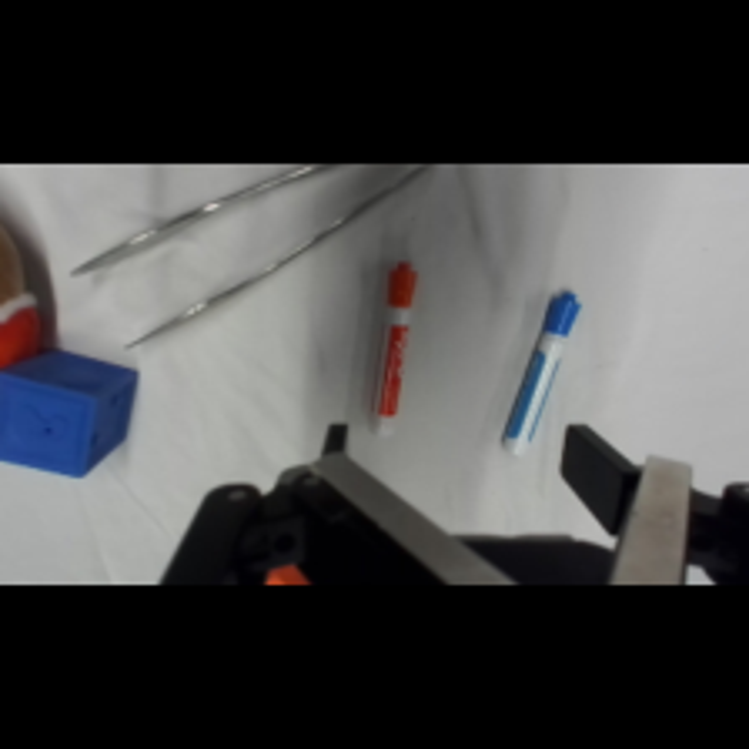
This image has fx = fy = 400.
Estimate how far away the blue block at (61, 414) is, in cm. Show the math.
Physical size ≈ 7.0 cm
Endpoints: (51, 468), (73, 356)
Size in the image = √((73 − 51)² + (468 − 356)²) = 114 px
Depth = focal length × physical size ÷ size in the image = 400 × 7.0 ÷ 114 = 24.6 cm
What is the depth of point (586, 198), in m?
0.267
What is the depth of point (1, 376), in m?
0.225
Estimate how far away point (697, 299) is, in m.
0.293
